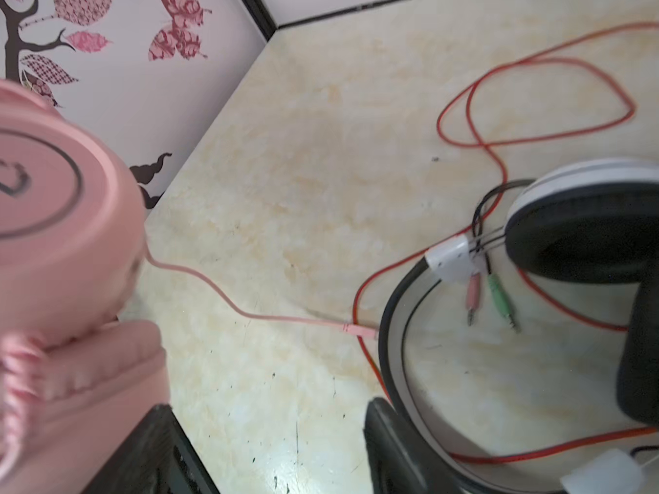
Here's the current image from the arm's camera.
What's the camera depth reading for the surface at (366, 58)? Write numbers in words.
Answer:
Fifty-six centimetres
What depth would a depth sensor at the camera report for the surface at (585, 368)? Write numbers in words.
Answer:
Twenty-seven centimetres
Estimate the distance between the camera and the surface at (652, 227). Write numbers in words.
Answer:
Twenty-two centimetres
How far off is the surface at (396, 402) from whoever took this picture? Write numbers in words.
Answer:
Twenty-eight centimetres
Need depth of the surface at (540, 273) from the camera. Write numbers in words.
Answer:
Twenty-eight centimetres
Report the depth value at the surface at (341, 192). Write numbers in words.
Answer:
Forty-five centimetres
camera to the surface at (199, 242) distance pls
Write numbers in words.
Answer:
Fifty-four centimetres
